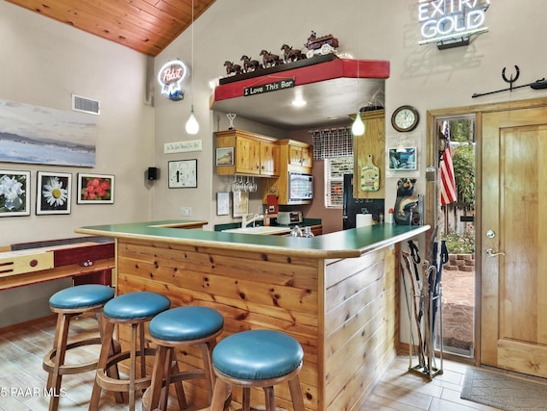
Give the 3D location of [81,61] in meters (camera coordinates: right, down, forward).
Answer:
(-2.35, -1.76, 4.35)

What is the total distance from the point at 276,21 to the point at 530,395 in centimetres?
430

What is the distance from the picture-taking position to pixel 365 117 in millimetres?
3780

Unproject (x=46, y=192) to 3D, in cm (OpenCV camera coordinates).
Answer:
(-258, -14, 406)

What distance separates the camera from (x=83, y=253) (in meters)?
3.66

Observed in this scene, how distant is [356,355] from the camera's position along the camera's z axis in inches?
91.8

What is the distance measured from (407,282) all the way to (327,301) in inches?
69.7

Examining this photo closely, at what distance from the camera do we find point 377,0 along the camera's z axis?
135 inches

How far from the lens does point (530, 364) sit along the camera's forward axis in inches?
111

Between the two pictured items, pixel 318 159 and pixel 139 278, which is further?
pixel 318 159

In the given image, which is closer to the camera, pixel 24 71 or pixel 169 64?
pixel 24 71

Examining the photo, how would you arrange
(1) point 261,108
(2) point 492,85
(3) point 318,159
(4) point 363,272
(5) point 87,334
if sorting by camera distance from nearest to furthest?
(4) point 363,272 < (2) point 492,85 < (5) point 87,334 < (1) point 261,108 < (3) point 318,159

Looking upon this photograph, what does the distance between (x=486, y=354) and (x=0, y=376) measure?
4003mm

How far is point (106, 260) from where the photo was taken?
3.88m

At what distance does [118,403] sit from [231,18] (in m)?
4.27

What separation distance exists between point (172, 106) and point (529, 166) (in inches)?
167

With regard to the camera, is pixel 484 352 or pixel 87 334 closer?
pixel 484 352

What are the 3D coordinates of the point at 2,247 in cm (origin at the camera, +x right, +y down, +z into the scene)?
(-276, 43, 365)

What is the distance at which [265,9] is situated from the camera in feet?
13.8

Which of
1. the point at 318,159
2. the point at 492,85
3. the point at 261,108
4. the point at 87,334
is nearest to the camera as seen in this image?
the point at 492,85

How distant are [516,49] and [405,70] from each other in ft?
2.83

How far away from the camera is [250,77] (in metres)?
4.02

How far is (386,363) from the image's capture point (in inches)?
116
